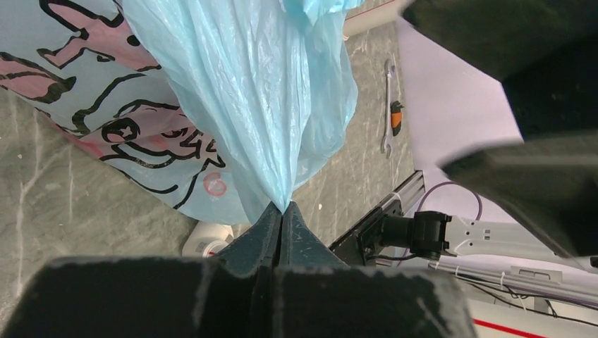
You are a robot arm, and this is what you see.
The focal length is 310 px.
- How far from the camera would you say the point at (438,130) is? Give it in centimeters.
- 79.3 centimeters
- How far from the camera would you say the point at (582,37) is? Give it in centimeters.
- 11.7 centimeters
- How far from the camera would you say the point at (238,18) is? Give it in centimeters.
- 12.1 centimeters
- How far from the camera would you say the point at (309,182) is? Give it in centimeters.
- 47.4 centimeters
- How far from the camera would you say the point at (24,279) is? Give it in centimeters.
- 21.9 centimeters
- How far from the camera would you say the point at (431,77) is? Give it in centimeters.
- 76.8 centimeters
